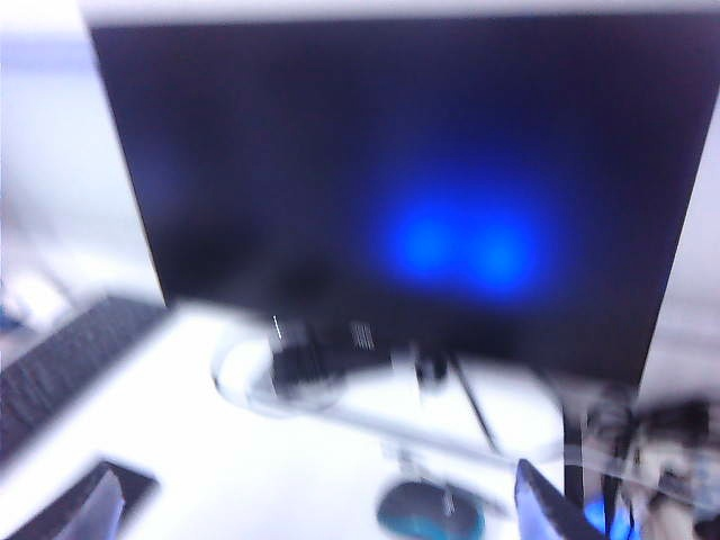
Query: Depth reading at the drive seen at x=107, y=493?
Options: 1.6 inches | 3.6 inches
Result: 3.6 inches
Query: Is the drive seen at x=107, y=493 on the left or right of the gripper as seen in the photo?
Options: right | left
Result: left
